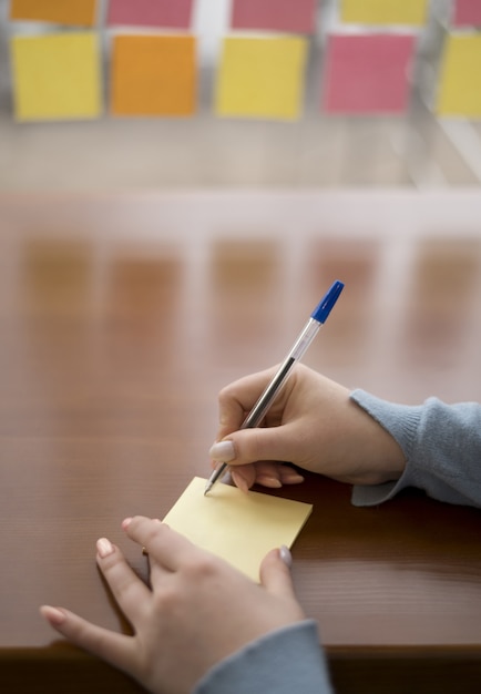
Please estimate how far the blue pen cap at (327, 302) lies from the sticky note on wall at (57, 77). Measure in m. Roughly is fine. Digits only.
0.54
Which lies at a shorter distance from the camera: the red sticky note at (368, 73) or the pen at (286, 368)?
pen
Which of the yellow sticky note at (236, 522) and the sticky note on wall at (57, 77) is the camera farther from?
sticky note on wall
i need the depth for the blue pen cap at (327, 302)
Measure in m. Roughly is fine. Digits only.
0.75
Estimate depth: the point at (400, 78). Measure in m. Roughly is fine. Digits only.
1.31
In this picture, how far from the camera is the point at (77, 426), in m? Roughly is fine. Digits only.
0.77
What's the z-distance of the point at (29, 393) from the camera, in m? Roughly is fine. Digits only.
0.80
